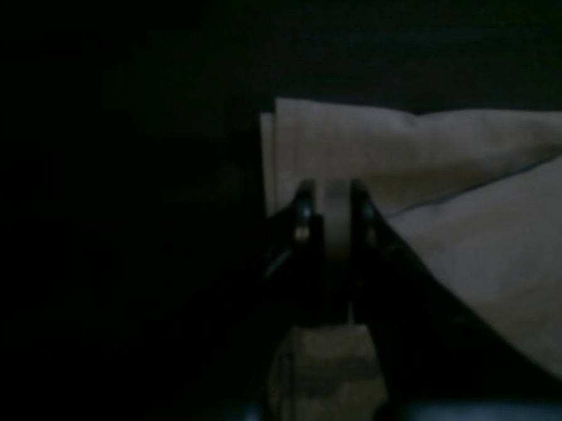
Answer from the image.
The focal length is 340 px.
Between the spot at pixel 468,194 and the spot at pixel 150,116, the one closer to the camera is the spot at pixel 468,194.
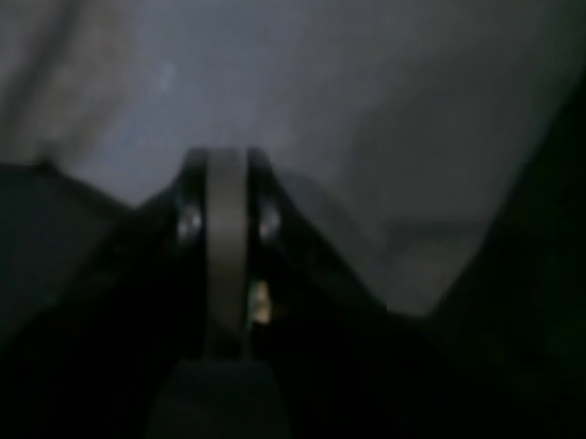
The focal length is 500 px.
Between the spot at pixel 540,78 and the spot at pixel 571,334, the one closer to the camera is the spot at pixel 540,78.
